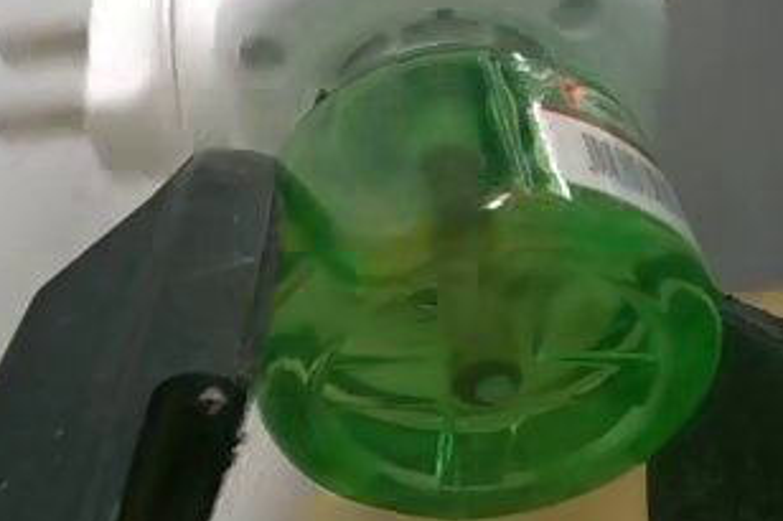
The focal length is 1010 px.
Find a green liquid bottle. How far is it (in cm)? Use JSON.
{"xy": [494, 318], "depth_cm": 9.0}
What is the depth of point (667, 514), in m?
0.092
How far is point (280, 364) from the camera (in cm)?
9.3
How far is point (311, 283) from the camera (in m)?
0.091
